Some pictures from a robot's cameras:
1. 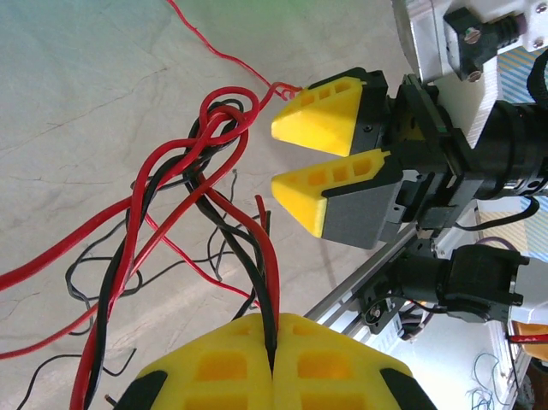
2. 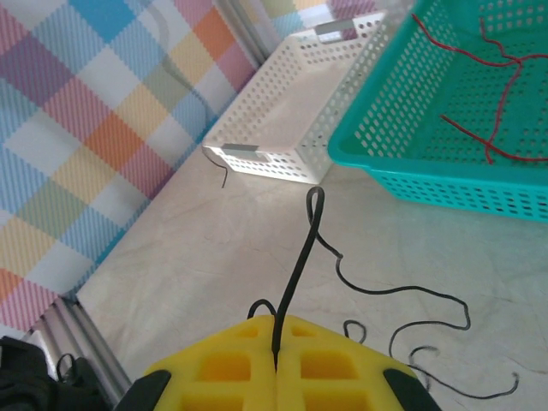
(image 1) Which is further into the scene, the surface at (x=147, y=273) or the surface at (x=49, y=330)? surface at (x=147, y=273)
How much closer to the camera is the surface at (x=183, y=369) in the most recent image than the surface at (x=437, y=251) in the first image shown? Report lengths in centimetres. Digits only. 49.6
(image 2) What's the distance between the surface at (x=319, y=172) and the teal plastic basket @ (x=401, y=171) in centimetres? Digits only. 18.8
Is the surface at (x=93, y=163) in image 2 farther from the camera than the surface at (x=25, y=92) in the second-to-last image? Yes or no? yes
